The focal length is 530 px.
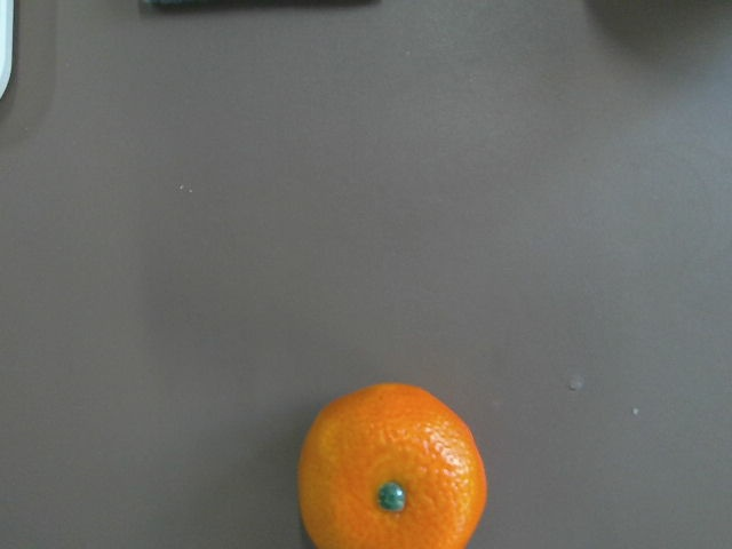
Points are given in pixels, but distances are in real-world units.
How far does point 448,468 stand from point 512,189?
0.426ft

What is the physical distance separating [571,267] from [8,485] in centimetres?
28.1

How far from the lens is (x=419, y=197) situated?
0.248 metres

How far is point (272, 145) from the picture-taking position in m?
0.256

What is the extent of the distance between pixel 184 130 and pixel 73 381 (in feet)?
0.431

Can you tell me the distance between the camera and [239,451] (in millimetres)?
241

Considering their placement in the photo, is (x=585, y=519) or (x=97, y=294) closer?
(x=585, y=519)

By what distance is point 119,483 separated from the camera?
0.800 ft

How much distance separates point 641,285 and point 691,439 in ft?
0.229

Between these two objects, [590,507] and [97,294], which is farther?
[97,294]

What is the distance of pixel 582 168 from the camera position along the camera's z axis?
24.5 cm

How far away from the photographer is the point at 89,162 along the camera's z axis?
262 millimetres

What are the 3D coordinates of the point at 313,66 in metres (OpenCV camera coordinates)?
(-0.026, -0.101, 0.259)

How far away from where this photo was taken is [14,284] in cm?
25.8

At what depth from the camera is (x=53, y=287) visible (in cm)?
25.6

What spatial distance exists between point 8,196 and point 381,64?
0.643ft

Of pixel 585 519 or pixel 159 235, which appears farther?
pixel 159 235

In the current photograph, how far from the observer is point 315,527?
0.616ft

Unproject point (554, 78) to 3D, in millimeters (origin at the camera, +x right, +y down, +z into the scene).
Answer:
(88, -92, 250)

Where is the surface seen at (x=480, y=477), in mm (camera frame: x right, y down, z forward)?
(42, 76, 197)

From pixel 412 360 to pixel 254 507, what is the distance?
9.7cm
